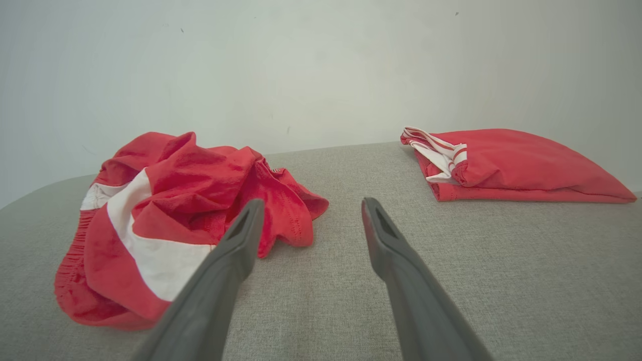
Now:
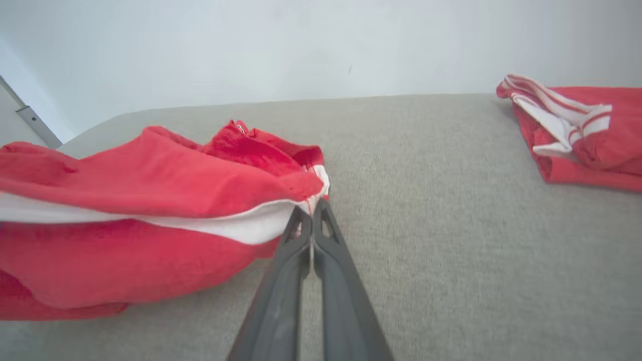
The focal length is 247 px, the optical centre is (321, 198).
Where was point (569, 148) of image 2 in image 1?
[449, 175]
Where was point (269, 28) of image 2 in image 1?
[212, 97]
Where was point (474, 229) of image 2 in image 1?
hidden
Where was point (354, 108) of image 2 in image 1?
[294, 160]
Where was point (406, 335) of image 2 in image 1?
[350, 329]
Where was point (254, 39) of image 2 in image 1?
[198, 106]
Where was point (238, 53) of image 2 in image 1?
[183, 118]
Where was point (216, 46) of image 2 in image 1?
[161, 113]
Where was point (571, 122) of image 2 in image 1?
[448, 157]
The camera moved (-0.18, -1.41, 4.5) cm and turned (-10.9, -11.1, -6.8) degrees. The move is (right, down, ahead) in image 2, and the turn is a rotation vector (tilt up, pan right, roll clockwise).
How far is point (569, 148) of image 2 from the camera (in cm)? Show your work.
In image 1: (449, 175)
Lens distortion: too large to triangulate
Depth ≈ 19.8 cm
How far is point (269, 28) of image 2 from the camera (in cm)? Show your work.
In image 1: (212, 97)
Lens distortion: small
With the camera's turn undone = (212, 97) rotated by (10.9, 11.1, 6.8) degrees = (273, 35)
Shift in y = 35 - 28 = 7 px, too small to triangulate
Depth ≈ 52.2 cm
